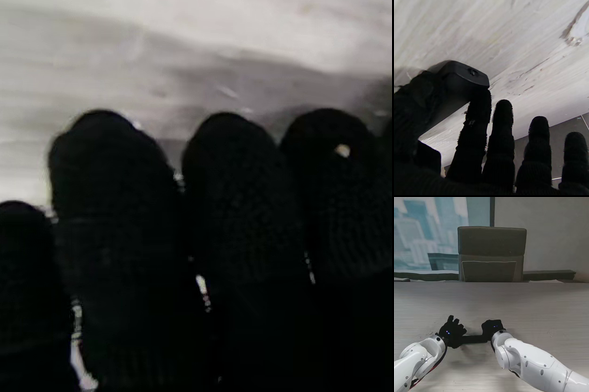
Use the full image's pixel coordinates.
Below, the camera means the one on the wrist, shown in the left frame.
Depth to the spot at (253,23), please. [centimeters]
approx. 6.9 centimeters
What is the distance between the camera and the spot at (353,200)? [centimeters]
approx. 6.7 centimeters
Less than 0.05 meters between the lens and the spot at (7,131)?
no
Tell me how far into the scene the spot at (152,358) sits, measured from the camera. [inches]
approx. 2.5 inches
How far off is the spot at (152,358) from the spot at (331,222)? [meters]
approx. 0.029 meters
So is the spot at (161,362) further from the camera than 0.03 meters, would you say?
yes
